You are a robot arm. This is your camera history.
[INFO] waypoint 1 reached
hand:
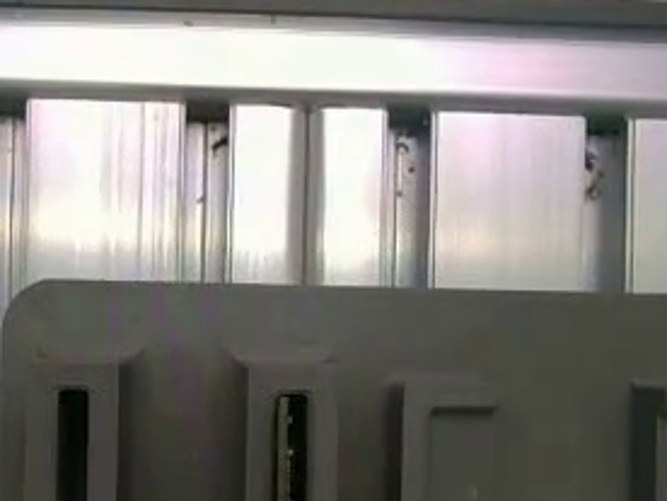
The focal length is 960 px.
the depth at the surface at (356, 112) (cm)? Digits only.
19.5
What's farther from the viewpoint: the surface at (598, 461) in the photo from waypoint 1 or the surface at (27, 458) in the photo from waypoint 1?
surface at (598, 461) in the photo from waypoint 1
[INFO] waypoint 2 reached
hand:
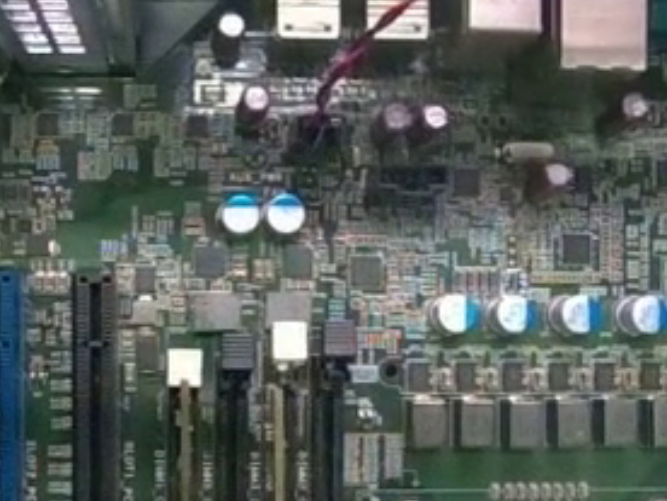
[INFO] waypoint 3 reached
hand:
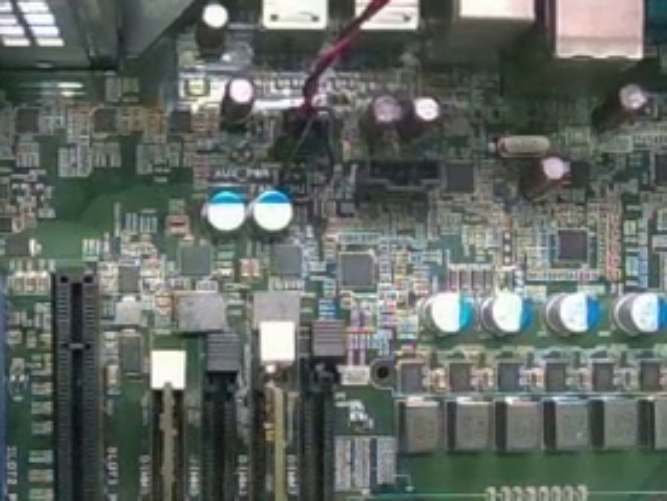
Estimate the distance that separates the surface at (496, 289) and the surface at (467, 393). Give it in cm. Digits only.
2.3
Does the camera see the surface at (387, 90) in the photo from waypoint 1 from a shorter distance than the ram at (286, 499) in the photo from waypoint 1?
No
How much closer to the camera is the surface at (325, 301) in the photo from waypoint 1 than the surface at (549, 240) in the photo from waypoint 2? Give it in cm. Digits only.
3.4
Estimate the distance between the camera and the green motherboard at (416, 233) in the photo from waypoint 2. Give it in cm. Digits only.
21.1
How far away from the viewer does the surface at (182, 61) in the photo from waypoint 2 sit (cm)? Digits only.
20.7
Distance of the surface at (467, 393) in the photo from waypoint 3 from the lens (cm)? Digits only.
20.3
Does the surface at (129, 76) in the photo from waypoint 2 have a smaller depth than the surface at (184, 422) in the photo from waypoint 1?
No
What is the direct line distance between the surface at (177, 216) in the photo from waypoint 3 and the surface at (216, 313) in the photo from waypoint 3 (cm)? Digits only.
2.2
